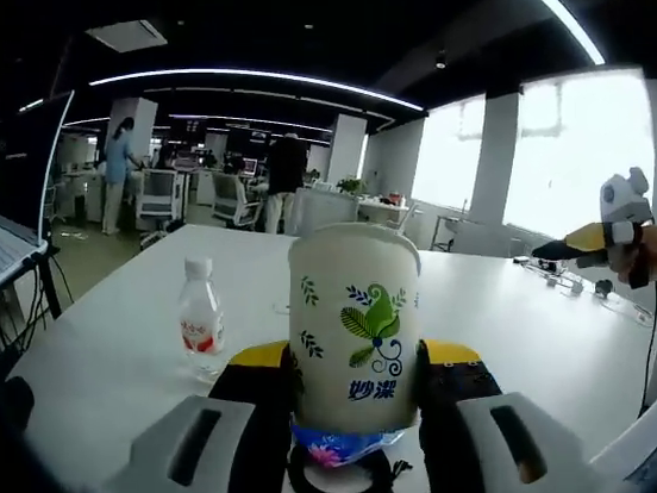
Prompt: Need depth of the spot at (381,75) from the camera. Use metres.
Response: 3.207 metres

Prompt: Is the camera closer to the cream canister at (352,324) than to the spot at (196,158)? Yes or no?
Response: yes

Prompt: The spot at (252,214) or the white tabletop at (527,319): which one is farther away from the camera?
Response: the spot at (252,214)

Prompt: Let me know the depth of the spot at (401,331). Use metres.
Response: 0.088 metres

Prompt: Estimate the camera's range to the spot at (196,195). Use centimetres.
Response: 475.6 centimetres

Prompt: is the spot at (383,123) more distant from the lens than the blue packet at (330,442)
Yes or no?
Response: yes

